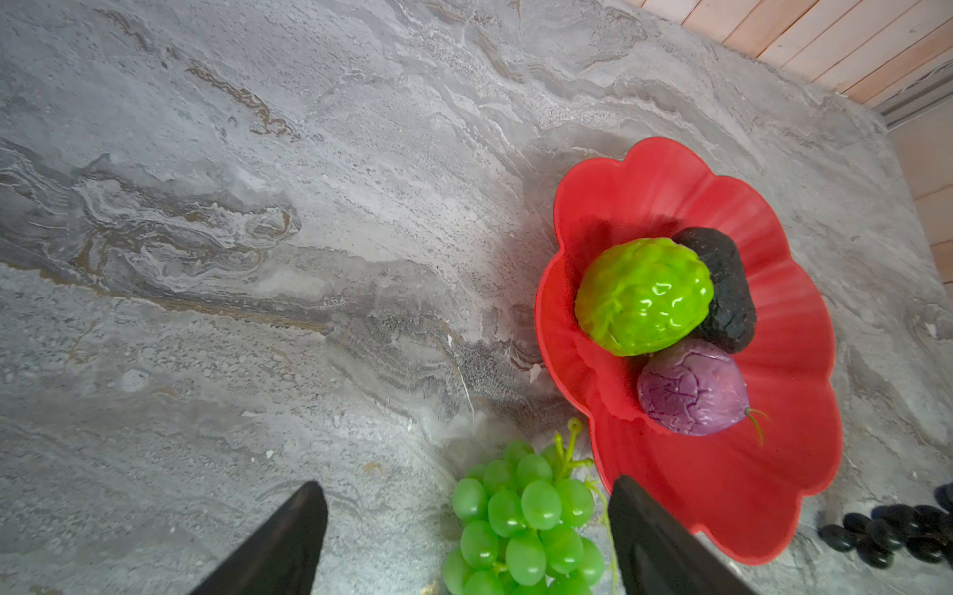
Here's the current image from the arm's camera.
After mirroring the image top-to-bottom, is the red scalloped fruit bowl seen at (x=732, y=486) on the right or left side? Right.
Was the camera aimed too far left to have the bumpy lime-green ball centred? Yes.
